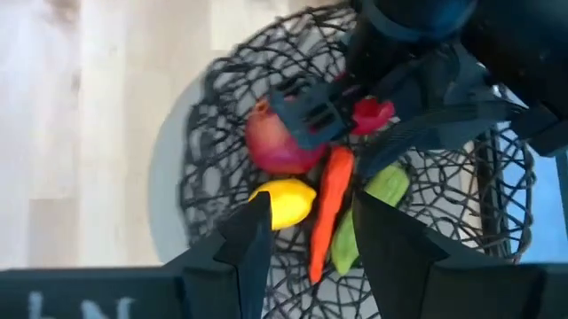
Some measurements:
If I wanted my jaws lined up with the yellow lemon, how far would I slide sideways?
Answer: 0.5 inches to the left
How far ahead, along the approach direction, is the yellow lemon from the gripper fingers?
Answer: 5.3 inches
